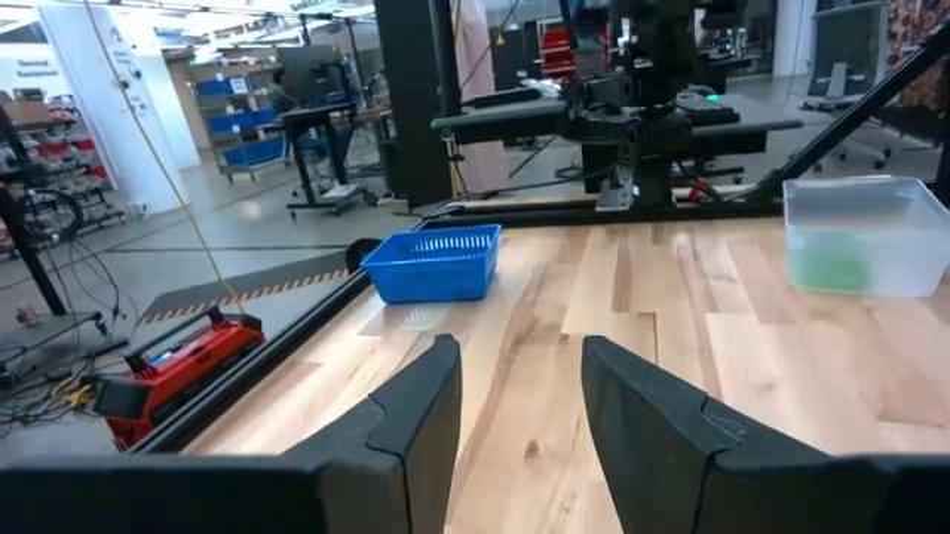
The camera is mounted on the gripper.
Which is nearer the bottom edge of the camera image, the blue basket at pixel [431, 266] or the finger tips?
The finger tips are closer to the bottom edge than the blue basket at pixel [431, 266].

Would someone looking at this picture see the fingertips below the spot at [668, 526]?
No.

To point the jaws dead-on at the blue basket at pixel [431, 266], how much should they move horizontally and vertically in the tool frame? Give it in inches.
Move the gripper 2.6 inches left and 4.8 inches down.

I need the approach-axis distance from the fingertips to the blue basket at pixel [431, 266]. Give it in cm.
The blue basket at pixel [431, 266]: 40.8 centimetres.

